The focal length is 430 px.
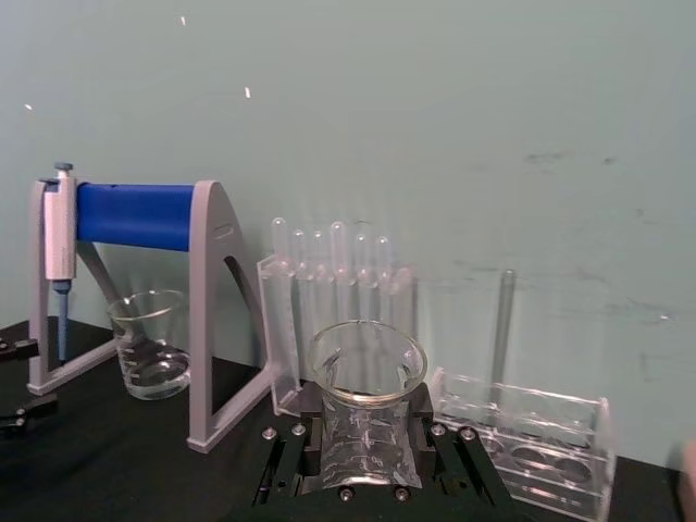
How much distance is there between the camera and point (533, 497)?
0.365m

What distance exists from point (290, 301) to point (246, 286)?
62 mm

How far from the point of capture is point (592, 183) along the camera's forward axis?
0.347 meters

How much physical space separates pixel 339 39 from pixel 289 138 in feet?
0.366

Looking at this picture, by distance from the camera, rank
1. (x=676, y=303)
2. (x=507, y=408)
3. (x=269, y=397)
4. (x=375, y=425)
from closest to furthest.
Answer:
(x=375, y=425) → (x=676, y=303) → (x=507, y=408) → (x=269, y=397)

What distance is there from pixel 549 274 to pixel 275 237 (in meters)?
0.263

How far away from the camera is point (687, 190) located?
32.1 centimetres

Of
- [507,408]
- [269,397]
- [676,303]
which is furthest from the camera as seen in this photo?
[269,397]

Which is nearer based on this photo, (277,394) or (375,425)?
(375,425)

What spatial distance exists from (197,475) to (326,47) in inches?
17.07

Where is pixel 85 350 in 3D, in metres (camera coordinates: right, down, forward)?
(-0.404, 0.139, 0.660)

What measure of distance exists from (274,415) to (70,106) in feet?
1.700

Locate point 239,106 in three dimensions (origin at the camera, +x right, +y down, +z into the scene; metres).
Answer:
(-0.119, -0.174, 0.479)

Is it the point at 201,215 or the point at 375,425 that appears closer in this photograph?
the point at 375,425

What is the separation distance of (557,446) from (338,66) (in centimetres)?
42.0

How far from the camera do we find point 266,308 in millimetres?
453

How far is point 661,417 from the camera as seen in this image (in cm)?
37.9

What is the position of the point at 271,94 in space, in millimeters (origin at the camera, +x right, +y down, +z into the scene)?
(-79, -178, 455)

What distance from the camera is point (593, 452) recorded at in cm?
38.9

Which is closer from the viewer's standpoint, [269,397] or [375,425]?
[375,425]

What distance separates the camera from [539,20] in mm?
330

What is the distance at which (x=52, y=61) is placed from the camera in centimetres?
59.2

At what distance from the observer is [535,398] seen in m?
0.412
